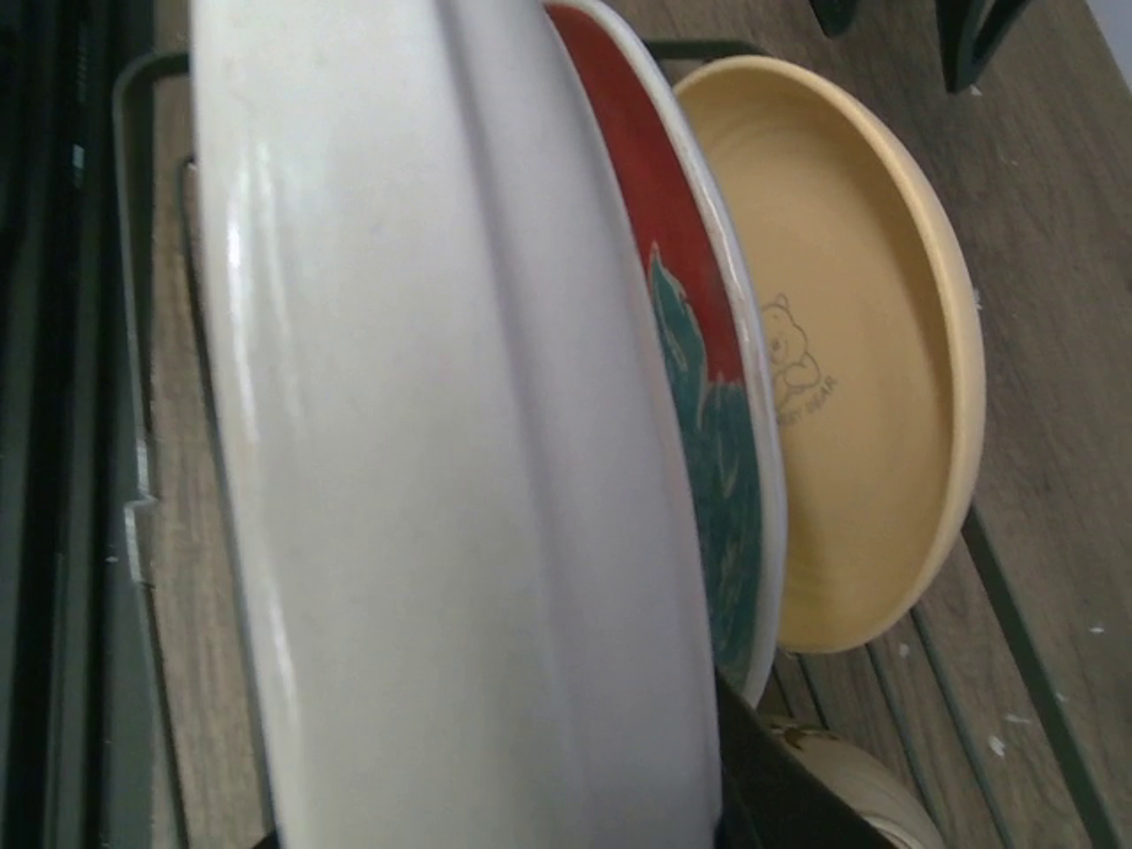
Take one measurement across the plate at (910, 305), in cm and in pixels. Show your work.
Physical size ≈ 14.6 cm
Edges: (802, 68), (904, 613)
Apparent size = sqrt((904 - 802)^2 + (613 - 68)^2) = 554 px
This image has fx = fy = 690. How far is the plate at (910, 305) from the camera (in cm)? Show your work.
Distance from the camera = focal length * physical size / apparent size = 690 * 14.6 / 554 = 18.2 cm
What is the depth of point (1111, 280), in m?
0.471
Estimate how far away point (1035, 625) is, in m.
0.366
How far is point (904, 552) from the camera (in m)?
0.185
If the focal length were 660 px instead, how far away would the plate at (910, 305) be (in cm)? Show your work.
Distance from the camera = focal length * physical size / apparent size = 660 * 14.6 / 554 = 17.4 cm
